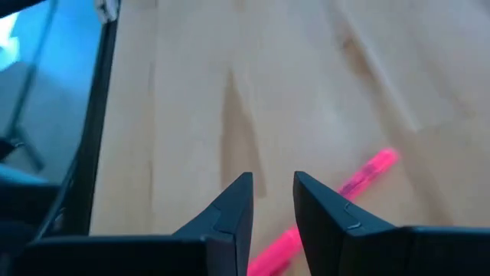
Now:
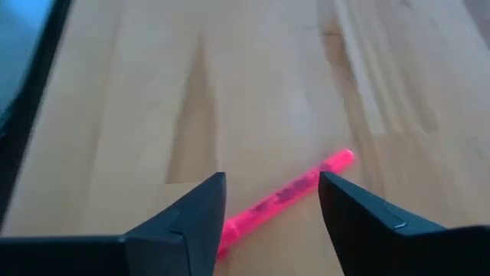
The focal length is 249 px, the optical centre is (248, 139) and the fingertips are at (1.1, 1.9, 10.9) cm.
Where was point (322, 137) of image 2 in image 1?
[359, 141]
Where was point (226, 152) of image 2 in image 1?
[271, 161]
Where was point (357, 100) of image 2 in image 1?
[384, 101]
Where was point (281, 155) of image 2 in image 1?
[324, 162]
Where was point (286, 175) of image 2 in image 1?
[333, 181]
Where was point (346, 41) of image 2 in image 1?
[362, 47]
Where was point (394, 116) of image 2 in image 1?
[427, 110]
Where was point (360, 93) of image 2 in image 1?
[386, 94]
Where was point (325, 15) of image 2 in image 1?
[338, 28]
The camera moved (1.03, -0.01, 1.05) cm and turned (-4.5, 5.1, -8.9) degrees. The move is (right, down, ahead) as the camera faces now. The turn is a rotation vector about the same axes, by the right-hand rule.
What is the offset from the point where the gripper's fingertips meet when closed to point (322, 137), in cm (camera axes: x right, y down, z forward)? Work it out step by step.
Same point in image 1: (359, 141)
Lens distortion: small, but the shift is too small to rely on once the turn is undone
Estimated depth ≈ 15.0 cm
Right of the camera = (x − centre x) × depth / focal length = (322 − 248) × 15.0 / 249 = 4.5 cm
Down from the camera = (y − centre y) × depth / focal length = (137 − 139) × 15.0 / 249 = -0.1 cm
Offset = (right, down, depth) − fingertips = (4.5, -0.1, 15.0) − (1.1, 1.9, 10.9) = (3.4, -2.0, 4.1) cm
Would closing now pinch that exact spot? no
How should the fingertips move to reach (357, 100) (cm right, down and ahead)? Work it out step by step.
Same point in image 1: (384, 101)
Lens distortion: small
Corrected for the turn = (384, 101) rotated by (4.5, -5.1, 8.9) degrees = (363, 102)
Disparity in x = 363 − 357 = 6 px, too small to triangulate
Estimated depth ≈ 15.7 cm
Right of the camera = (x − centre x) × depth / focal length = (357 − 248) × 15.7 / 249 = 6.9 cm
Down from the camera = (y − centre y) × depth / focal length = (100 − 139) × 15.7 / 249 = -2.5 cm
Offset = (right, down, depth) − fingertips = (6.9, -2.5, 15.7) − (1.1, 1.9, 10.9) = (5.8, -4.4, 4.8) cm
Would closing now pinch that exact spot? no
